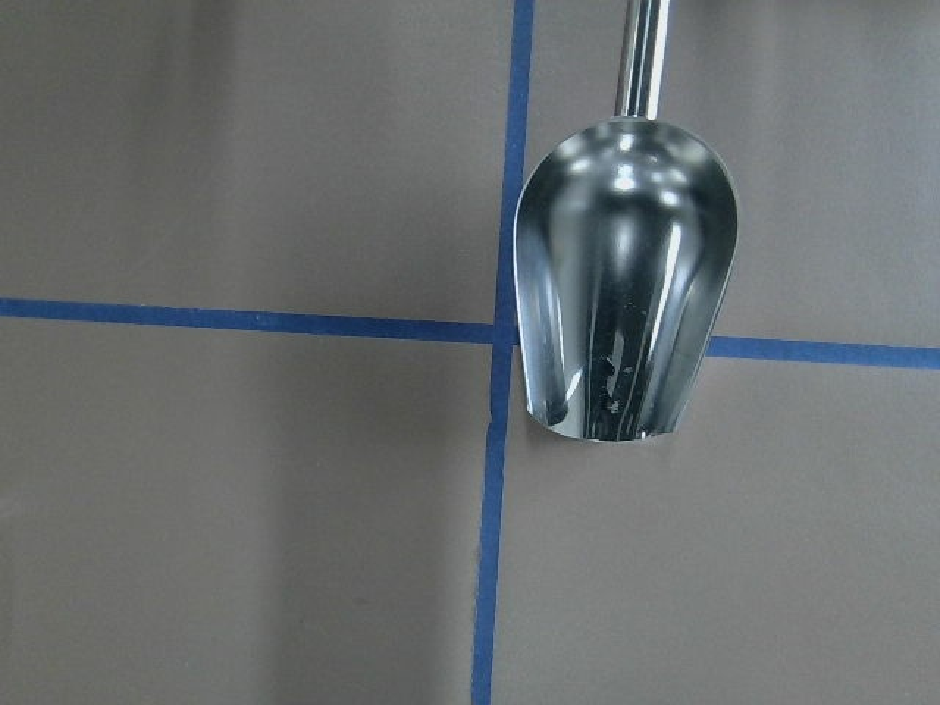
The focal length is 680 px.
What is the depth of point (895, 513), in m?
0.323
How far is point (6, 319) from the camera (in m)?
0.361
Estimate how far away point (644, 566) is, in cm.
33.2
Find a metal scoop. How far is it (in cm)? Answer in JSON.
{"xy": [623, 278], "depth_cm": 30.2}
